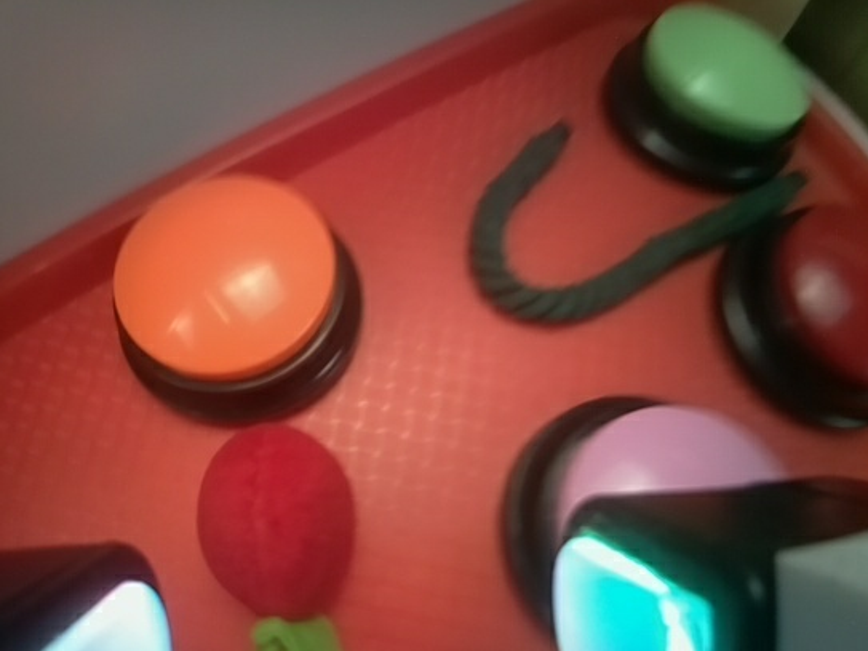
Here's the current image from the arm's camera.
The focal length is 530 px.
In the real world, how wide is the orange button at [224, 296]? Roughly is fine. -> 3in
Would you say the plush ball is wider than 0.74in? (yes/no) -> yes
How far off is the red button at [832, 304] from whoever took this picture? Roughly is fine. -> 6in
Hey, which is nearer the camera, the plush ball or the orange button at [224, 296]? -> the plush ball
